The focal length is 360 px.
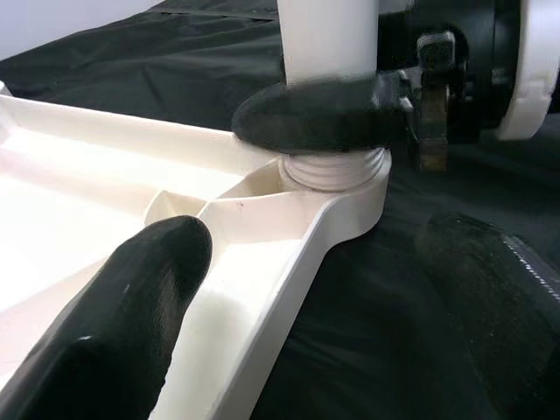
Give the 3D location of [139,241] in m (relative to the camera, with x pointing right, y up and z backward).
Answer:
(-0.031, -0.008, -0.075)

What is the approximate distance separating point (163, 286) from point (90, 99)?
386 millimetres

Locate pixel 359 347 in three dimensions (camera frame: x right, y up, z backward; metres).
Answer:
(0.030, -0.057, -0.141)

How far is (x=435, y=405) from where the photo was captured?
4.79 inches

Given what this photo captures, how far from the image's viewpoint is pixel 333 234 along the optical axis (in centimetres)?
16.1

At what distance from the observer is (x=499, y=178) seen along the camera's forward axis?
196 mm

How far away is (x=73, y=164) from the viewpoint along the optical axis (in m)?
0.241

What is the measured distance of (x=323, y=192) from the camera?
15.1 centimetres

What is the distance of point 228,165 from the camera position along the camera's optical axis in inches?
7.71

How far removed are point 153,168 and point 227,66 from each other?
202 mm

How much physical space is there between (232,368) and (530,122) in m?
0.124

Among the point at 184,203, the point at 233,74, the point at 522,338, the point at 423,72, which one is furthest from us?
the point at 233,74

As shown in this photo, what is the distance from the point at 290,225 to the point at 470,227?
3.64 inches

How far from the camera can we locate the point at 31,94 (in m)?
0.413

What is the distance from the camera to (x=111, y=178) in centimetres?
22.0

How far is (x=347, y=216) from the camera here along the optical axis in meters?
0.158

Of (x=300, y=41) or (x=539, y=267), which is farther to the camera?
(x=300, y=41)

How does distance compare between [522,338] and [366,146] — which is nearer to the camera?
[522,338]

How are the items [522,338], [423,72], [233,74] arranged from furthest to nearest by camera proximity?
[233,74] > [423,72] > [522,338]

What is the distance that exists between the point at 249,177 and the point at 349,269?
66mm

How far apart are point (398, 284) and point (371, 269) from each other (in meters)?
0.014

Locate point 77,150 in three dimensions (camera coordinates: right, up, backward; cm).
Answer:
(-14.7, 4.0, -24.9)

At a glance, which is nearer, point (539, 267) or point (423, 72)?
point (539, 267)
